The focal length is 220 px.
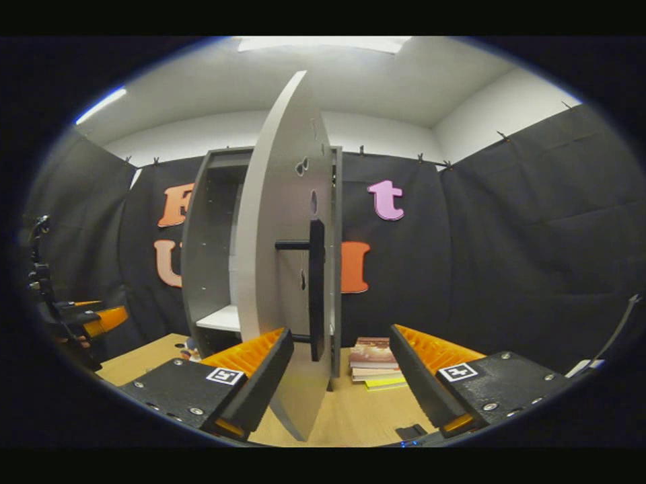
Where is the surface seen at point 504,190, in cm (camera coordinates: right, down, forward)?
(93.8, -31.8, 79.0)

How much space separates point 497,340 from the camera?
69.6 centimetres

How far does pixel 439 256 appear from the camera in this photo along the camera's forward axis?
1.121m

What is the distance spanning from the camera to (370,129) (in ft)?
6.677

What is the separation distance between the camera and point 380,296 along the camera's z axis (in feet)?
3.559

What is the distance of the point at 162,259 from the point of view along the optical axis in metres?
0.868

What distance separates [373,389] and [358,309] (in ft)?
1.630

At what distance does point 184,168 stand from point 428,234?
4.748ft

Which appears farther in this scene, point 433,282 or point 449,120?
point 449,120

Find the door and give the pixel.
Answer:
(274, 269)

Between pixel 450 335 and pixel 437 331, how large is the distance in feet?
0.309

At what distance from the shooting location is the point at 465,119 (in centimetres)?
153.9

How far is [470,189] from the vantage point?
1.021 m

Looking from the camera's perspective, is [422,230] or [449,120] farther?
[449,120]

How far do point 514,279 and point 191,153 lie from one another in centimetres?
261.2

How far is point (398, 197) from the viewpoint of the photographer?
1176 millimetres

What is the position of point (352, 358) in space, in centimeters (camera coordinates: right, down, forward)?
(12.0, 56.5, 78.2)

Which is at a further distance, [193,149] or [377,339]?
[193,149]
